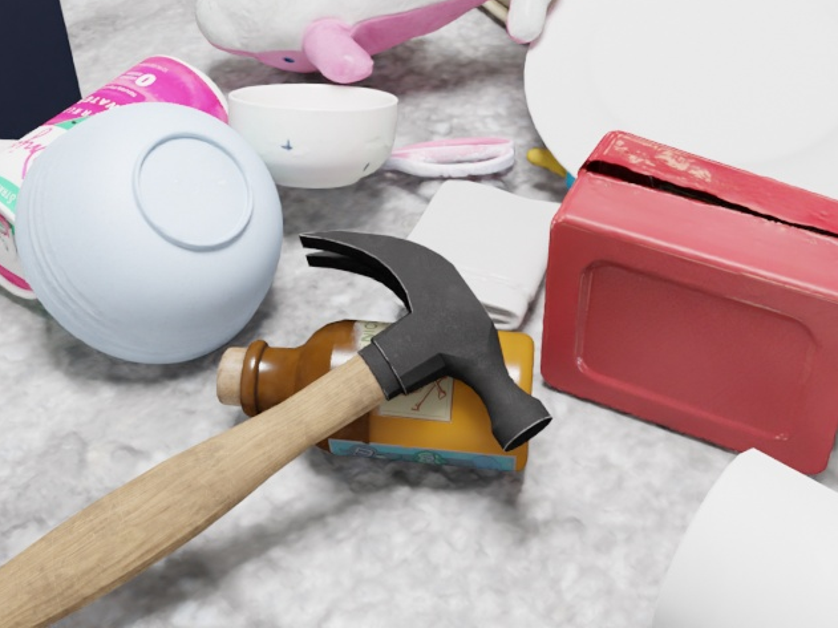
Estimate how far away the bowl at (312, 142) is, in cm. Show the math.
Edges: (228, 121), (396, 121)
True size ≈ 10.3 cm
Size in the image = 396 - 228 = 168 px
Focal length ≈ 1220 px
Distance from the camera = focal length · true size / size in the image = 1220 · 10.3 / 168 = 74.8 cm
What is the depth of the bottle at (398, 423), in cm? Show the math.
Edges: (218, 367), (531, 391)
True size ≈ 15.8 cm
Size in the image = √((531 - 218)² + (391 - 367)²) = 314 px
Distance from the camera = focal length · true size / size in the image = 1220 · 15.8 / 314 = 61.4 cm
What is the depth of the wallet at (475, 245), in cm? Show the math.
Edges: (407, 237), (545, 272)
True size ≈ 8.4 cm
Size in the image = √((545 - 407)² + (272 - 237)²) = 142 px
Distance from the camera = focal length · true size / size in the image = 1220 · 8.4 / 142 = 72.2 cm
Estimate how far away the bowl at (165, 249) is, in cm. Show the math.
Edges: (14, 232), (282, 232)
True size ≈ 14.6 cm
Size in the image = 282 - 14 = 268 px
Distance from the camera = focal length · true size / size in the image = 1220 · 14.6 / 268 = 66.5 cm
